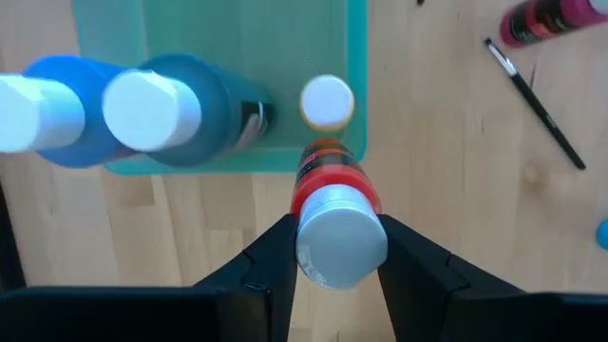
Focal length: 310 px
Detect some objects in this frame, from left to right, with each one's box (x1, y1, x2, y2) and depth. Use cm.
blue paint bottle: [0, 56, 136, 168]; 11.4 cm
blue round object: [24, 56, 135, 168]; 13.0 cm
teal plastic bin: [73, 0, 367, 175]; 25.3 cm
blue paint bottle: [103, 54, 275, 167]; 10.6 cm
yellow paint bottle: [300, 75, 354, 132]; 16.3 cm
black paintbrush: [484, 38, 586, 170]; 24.8 cm
pink paint bottle: [500, 0, 608, 48]; 21.0 cm

